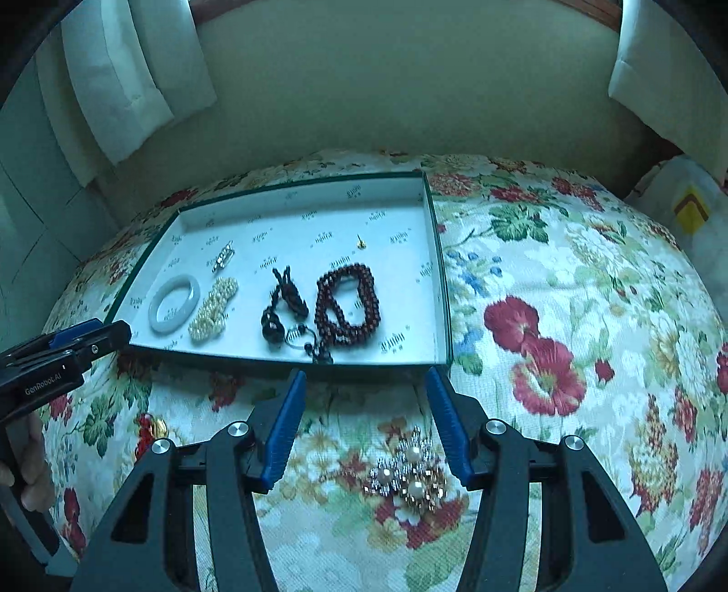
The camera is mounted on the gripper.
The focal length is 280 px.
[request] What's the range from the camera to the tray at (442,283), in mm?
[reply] 176 millimeters or so.
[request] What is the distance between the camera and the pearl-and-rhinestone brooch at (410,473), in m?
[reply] 0.131 meters from the camera.
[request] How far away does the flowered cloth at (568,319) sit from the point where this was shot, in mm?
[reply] 180 millimeters, roughly.
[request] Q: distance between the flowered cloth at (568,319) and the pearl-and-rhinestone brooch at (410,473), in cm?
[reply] Around 16.6 centimeters, point to point.
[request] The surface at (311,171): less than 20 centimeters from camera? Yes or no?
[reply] No.
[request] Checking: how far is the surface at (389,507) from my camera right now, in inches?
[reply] It's roughly 5.0 inches from the lens.
